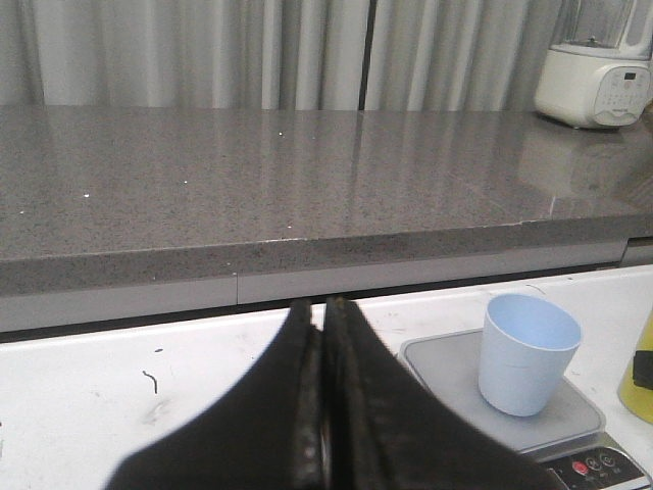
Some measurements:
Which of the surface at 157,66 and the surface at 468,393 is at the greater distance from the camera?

The surface at 157,66.

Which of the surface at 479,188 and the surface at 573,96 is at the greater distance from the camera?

The surface at 573,96.

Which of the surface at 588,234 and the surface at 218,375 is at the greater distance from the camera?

The surface at 588,234.

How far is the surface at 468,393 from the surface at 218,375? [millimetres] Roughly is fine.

239 millimeters.

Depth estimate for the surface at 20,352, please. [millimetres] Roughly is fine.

508 millimeters.

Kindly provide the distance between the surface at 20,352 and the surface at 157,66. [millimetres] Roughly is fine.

712 millimeters.

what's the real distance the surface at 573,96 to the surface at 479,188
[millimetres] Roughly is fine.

560 millimeters.

